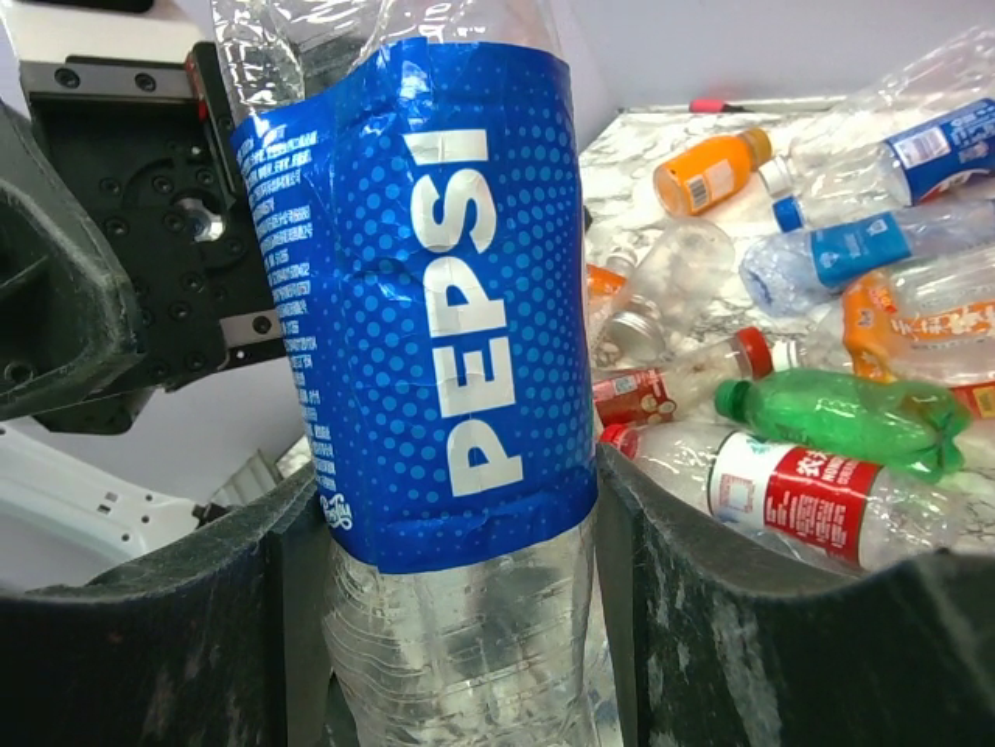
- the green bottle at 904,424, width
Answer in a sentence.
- The real-world width of the green bottle at 904,424 is close to 5.0 cm.
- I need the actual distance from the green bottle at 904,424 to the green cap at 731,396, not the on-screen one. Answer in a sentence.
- Taking depth into account, the green bottle at 904,424 and the green cap at 731,396 are 12.7 cm apart.
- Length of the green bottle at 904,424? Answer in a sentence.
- Based on the photo, the length of the green bottle at 904,424 is estimated at 14.5 cm.
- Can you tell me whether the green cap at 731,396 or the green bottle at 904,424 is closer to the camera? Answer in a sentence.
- The green cap at 731,396 and the green bottle at 904,424 differ in depth, and the closer of them is the green bottle.
